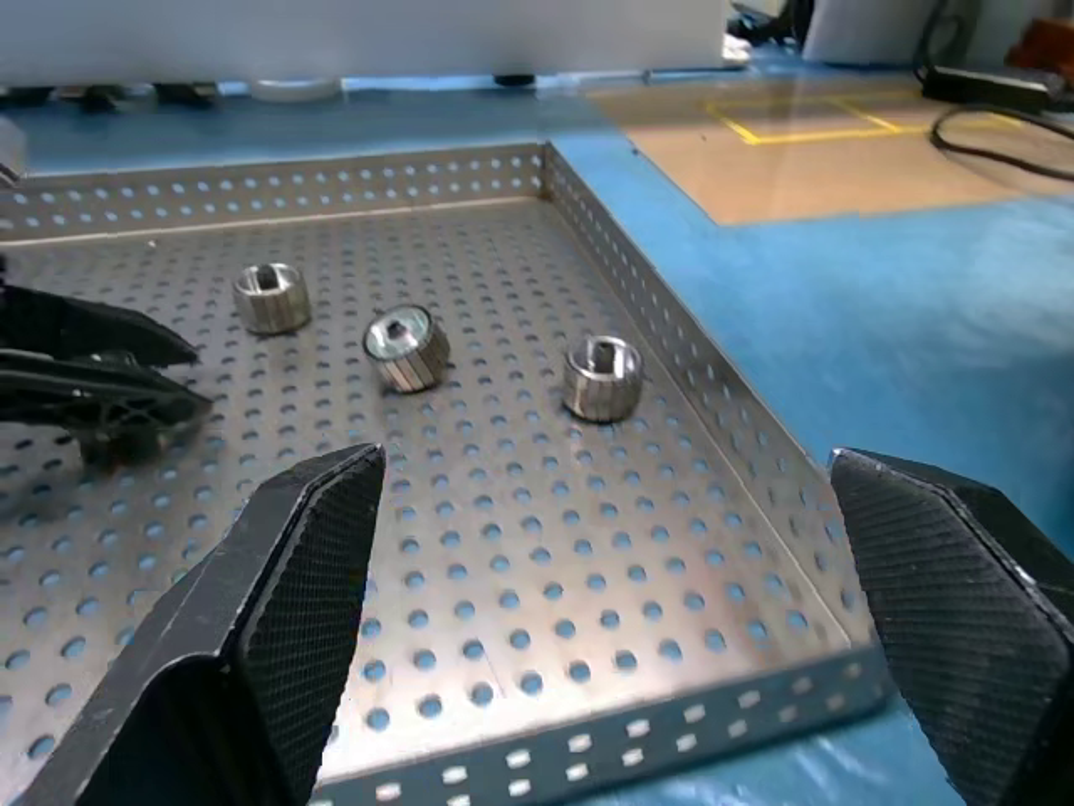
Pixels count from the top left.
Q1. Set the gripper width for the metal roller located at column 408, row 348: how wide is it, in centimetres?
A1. Looks like 3.1 cm.

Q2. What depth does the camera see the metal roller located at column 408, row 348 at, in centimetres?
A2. Estimated at 28.1 cm.

